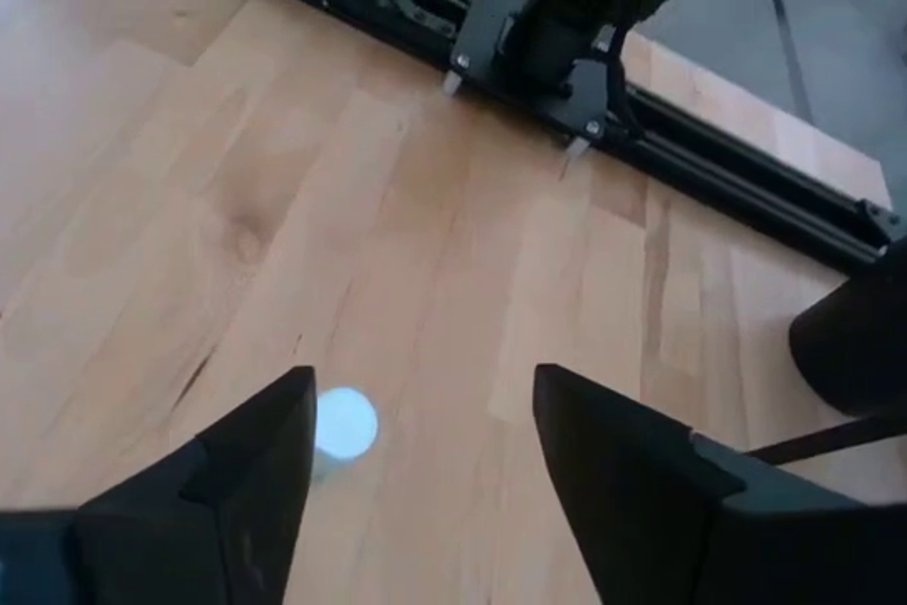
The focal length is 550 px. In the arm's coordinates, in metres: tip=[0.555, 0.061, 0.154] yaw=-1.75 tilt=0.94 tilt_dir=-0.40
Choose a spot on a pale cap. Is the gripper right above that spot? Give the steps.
Pale cap: pixel (345, 426)
Where the gripper would land: (302, 519)
Offset right in the picture ≈ 0.004 m
Offset up in the picture ≈ 0.024 m
Picture right, in the arm's axes = (cos(yaw), sin(yaw)) = (cos(-1.75), sin(-1.75)) = (-0.178, -0.984)
Picture up, in the arm's axes = (-sin(yaw), cos(yaw)) = (0.984, -0.178)
Move = offset right · picture right + offset up · picture up = 0.004 · (-0.178, -0.984) + 0.024 · (0.984, -0.178) = (0.023, -0.008) m
Target = tip + move = (0.555, 0.061) + (0.023, -0.008) = (0.578, 0.053) m
Length of the move = √(0.023² + (-0.008)²) = 0.024 m
Lined up (within 0.02 m)? 0.024 ≥ 0.02, so no
